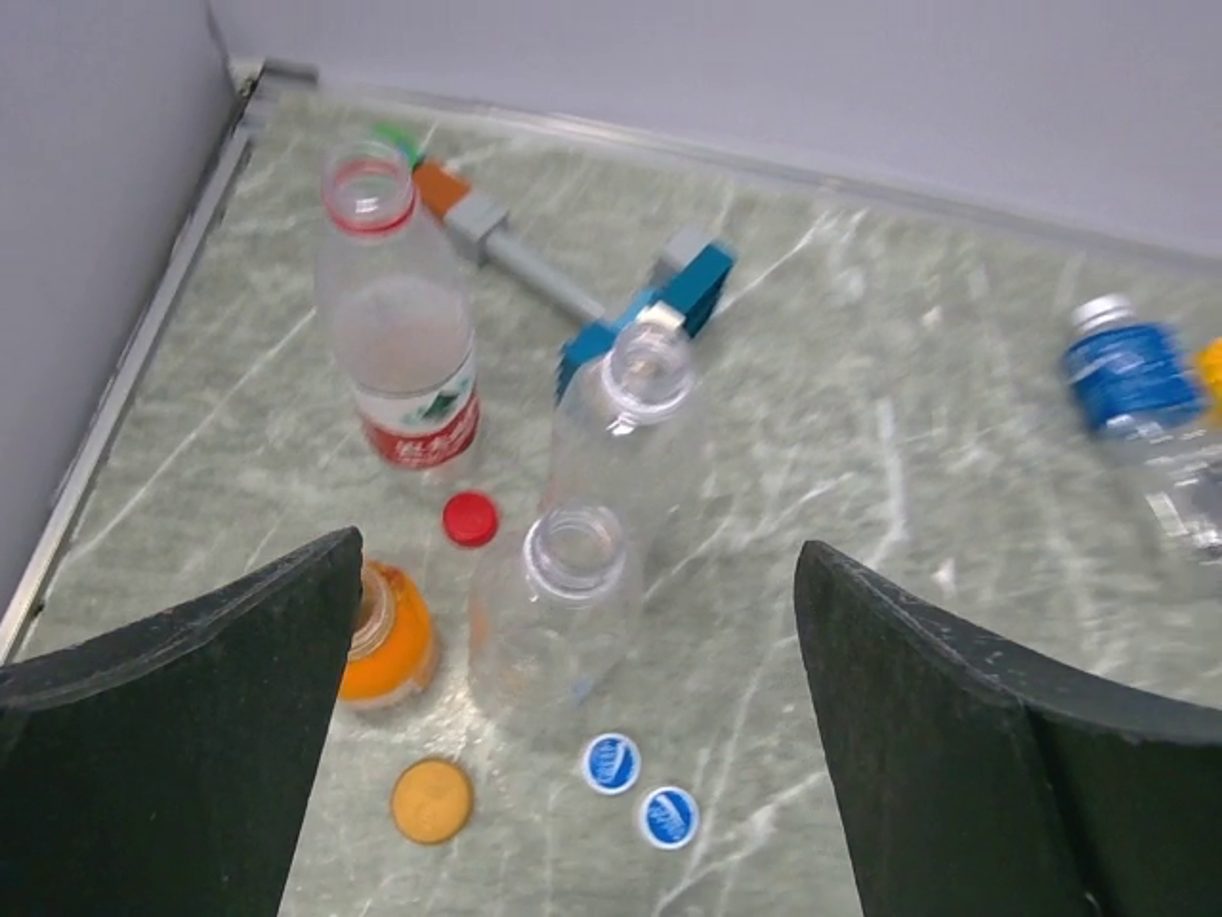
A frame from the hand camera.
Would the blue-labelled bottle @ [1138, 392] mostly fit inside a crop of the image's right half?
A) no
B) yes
B

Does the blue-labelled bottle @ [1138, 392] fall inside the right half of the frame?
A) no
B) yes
B

